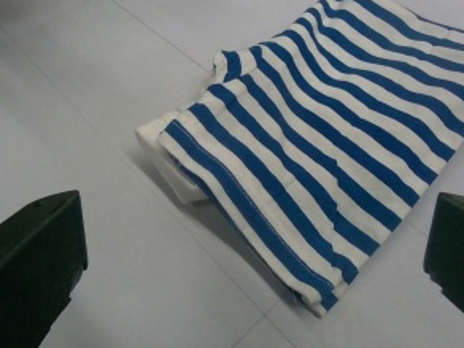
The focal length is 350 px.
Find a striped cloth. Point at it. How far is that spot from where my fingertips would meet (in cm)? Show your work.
Where the fingertips would meet: pixel (249, 200), depth ≈ 11.2 cm
Striped cloth: pixel (317, 137), depth ≈ 20.5 cm
Forward = object depth − fingertip depth = 20.5 − 11.2 = 9.3 cm
Right of the fingertips ≈ 4.8 cm
Down from the fingertips ≈ -3.2 cm
Straight-line distance = √(forward² + right² + down²) = √(9.3² + 4.8² + (-3.2)²) = 10.9 cm
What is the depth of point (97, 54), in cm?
28.0
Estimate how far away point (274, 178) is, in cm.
18.4
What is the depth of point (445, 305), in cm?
16.7
